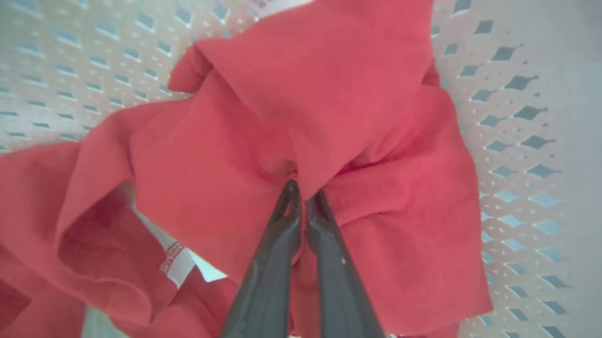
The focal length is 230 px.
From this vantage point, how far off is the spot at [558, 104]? Somewhere near 3.0 inches.
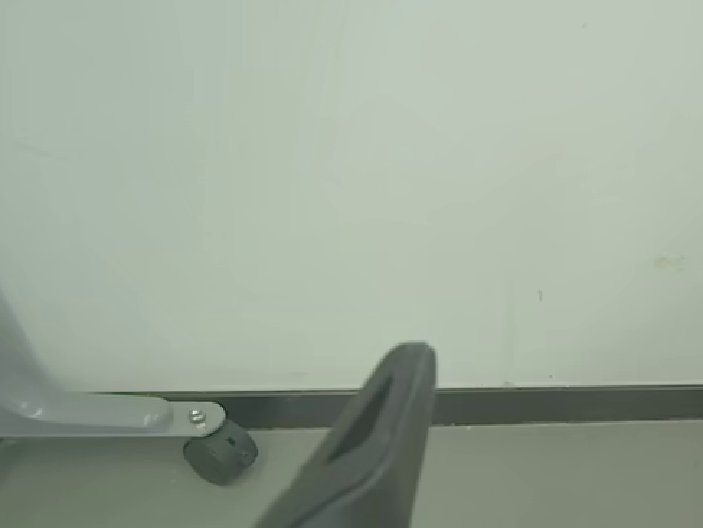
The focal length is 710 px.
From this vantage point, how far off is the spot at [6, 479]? Somewhere near 30.8 inches.
